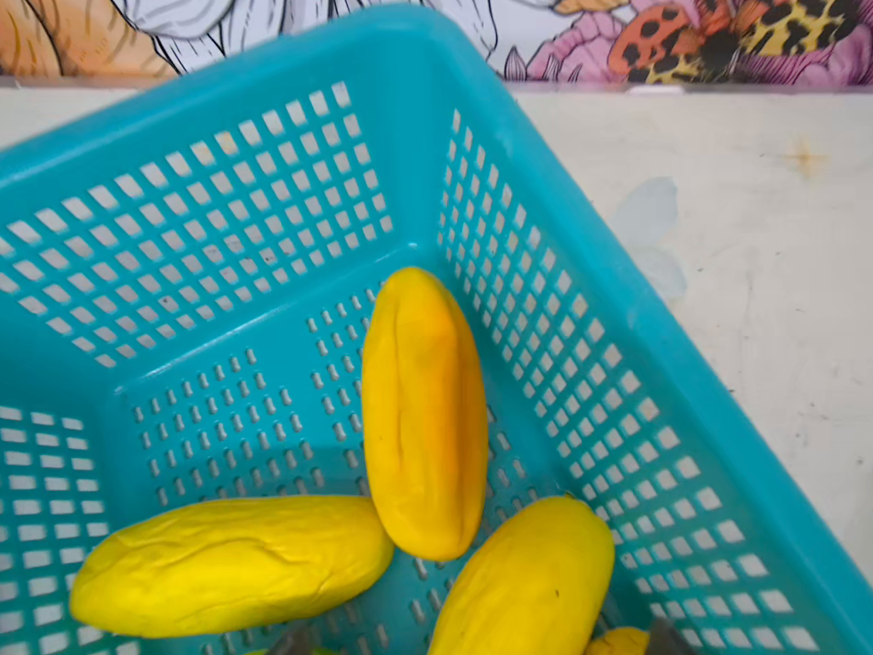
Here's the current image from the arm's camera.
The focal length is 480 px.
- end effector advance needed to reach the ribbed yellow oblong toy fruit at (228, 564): 3 inches.
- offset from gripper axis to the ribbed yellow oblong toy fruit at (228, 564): Left by 4 inches, down by 2 inches.
